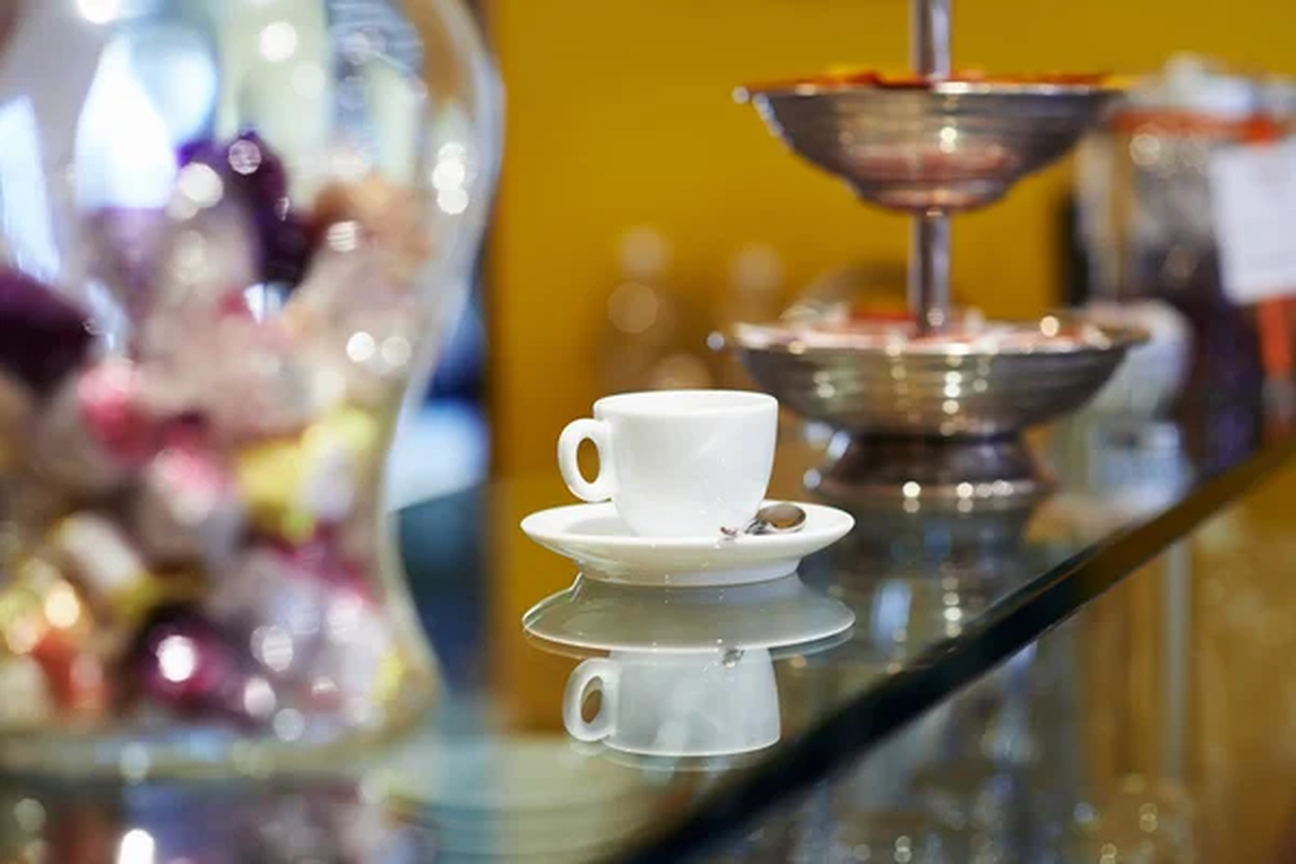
Which item takes up more length in the real world, the white saucer near (679, 556) or the glass jar near (1182, 240)?
Answer: glass jar
What's the minimum gripper opening that fits around the glass jar near (1182, 240) in inches? Round it. Leave out the unit.
Answer: 7
Measure the white espresso cup near (677, 459) for me, longest side. Give it in inches. Round it. Leave out the unit.
Answer: 3
Distance between the white espresso cup near (677, 459) and the glass jar near (1182, 240) please
Give it in inches. Round it. Leave out the unit.
Answer: 45
